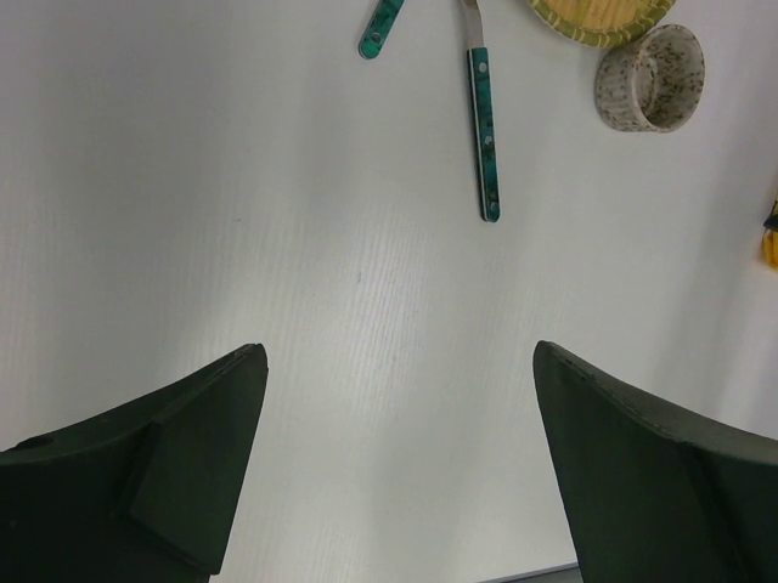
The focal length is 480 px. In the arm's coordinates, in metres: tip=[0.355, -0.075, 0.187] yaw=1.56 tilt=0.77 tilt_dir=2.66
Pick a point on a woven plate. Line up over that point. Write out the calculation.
Woven plate: pixel (598, 23)
Where the gripper would land: (292, 274)
Gap right in the picture ≈ 0.213 m
Gap up in the picture ≈ 0.165 m
Picture right, in the arm's axes = (cos(yaw), sin(yaw)) = (cos(1.56), sin(1.56)) = (0.011, 1.000)
Picture up, in the arm's axes = (-sin(yaw), cos(yaw)) = (-1.000, 0.011)
Move = gap right × picture right + gap up × picture up = 0.213 × (0.011, 1.000) + 0.165 × (-1.000, 0.011) = (-0.163, 0.215) m
New position = tip + move = (0.355, -0.075) + (-0.163, 0.215) = (0.192, 0.140) m
Length of the move = √((-0.163)² + 0.215²) = 0.270 m
Lined up before moving (within 0.02 m)? 0.270 ≥ 0.02, so no
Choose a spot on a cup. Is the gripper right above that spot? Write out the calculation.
Cup: pixel (649, 78)
Where the gripper would land: (292, 274)
Gap right in the picture ≈ 0.283 m
Gap up in the picture ≈ 0.139 m
Picture right, in the arm's axes = (cos(yaw), sin(yaw)) = (cos(1.56), sin(1.56)) = (0.011, 1.000)
Picture up, in the arm's axes = (-sin(yaw), cos(yaw)) = (-1.000, 0.011)
Move = gap right × picture right + gap up × picture up = 0.283 × (0.011, 1.000) + 0.139 × (-1.000, 0.011) = (-0.136, 0.285) m
New position = tip + move = (0.355, -0.075) + (-0.136, 0.285) = (0.219, 0.210) m
Length of the move = √((-0.136)² + 0.285²) = 0.316 m
Lined up (within 0.02 m)? 0.316 ≥ 0.02, so no
